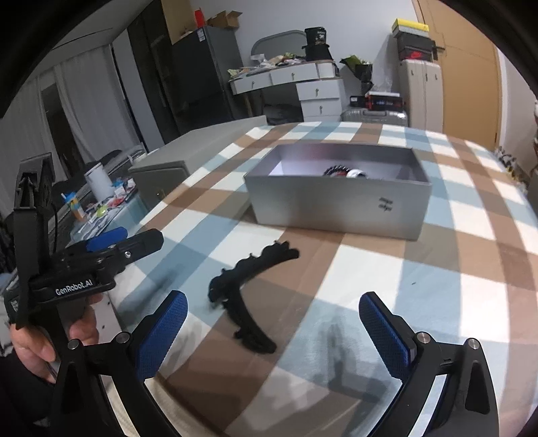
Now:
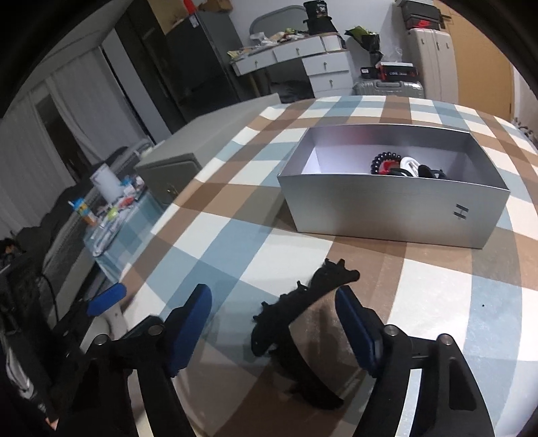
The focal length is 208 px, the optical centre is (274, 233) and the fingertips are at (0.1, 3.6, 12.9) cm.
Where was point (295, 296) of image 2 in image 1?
[246, 263]
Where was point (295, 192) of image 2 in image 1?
[256, 190]
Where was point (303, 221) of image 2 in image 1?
[261, 214]
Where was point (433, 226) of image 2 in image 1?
[365, 218]
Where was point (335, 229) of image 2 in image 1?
[287, 221]
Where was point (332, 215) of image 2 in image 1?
[285, 210]
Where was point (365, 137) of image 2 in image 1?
[322, 154]
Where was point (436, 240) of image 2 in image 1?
[372, 231]
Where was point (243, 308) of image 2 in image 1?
[207, 273]
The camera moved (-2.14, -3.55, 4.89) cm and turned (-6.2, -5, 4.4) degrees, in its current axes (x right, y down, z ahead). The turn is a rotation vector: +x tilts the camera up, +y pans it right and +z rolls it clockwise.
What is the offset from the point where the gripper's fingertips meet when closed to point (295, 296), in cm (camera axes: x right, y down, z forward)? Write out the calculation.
Match in image 1: (246, 263)
Lens distortion: small
With the camera's turn undone = (246, 263) rotated by (6.2, 5, -4.4) degrees = (266, 241)
Parallax in y = 241 - 296 = -55 px
Pixels from centre = 241 - 233 = 8 px
Depth = (focal length * move down - pixels from centre * move ahead) / parallax = (208 * (-3.55) - 8 * 4.89) / (-55) = (-738.4 - 39.12) / (-55) = -777.52 / (-55) = 14.1 cm
Right of the camera: about 1.5 cm
Down from the camera: about 4.5 cm
From the fingertips = (right, down, depth) - fingertips = (1.5, 4.5, 14.1) - (0.1, 3.6, 12.9) = (1.4, 0.9, 1.2) cm
Would closing now pinch that exact spot? maybe
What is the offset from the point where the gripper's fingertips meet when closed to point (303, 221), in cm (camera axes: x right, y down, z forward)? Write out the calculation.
Match in image 1: (261, 214)
Lens distortion: small
With the camera's turn undone = (261, 214) rotated by (6.2, 5, -4.4) degrees = (277, 191)
Parallax in y = 191 - 221 = -30 px
Pixels from centre = 191 - 233 = -42 px
Depth = (focal length * move down - pixels from centre * move ahead) / parallax = (208 * (-3.55) - (-42) * 4.89) / (-30) = (-738.4 - (-205.38)) / (-30) = -533.02 / (-30) = 17.8 cm
Right of the camera = (x - centre x) * depth / focal length = (303 - 274) * 17.8 / 208 = 2.5 cm
Down from the camera = (y - centre y) * depth / focal length = (221 - 233) * 17.8 / 208 = -1.0 cm
From the fingertips = (right, down, depth) - fingertips = (2.5, -1.0, 17.8) - (0.1, 3.6, 12.9) = (2.4, -4.6, 4.9) cm
Would closing now pinch that exact spot? no
